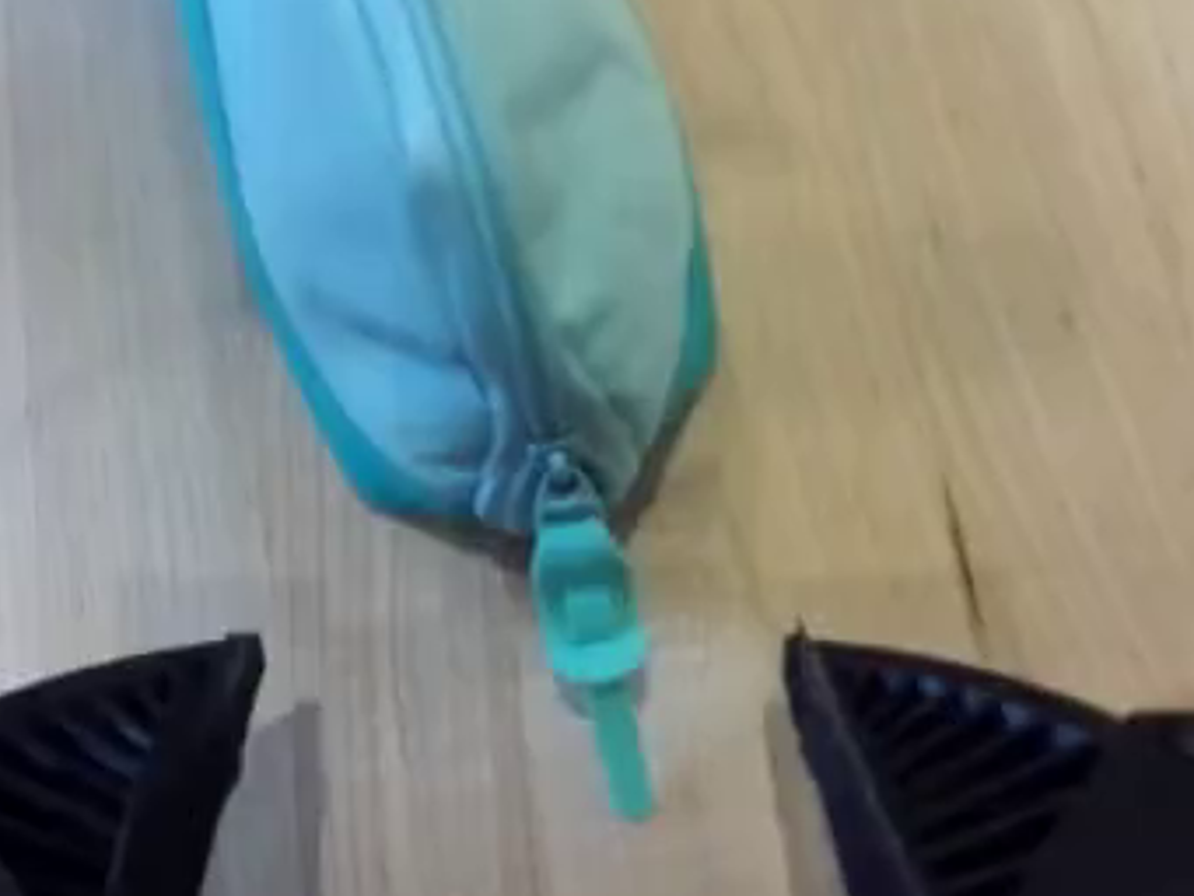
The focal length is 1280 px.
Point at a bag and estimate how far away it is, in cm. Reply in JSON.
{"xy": [442, 183], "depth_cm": 17.9}
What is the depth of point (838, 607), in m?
0.251
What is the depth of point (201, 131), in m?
0.281
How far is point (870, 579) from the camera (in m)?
0.253
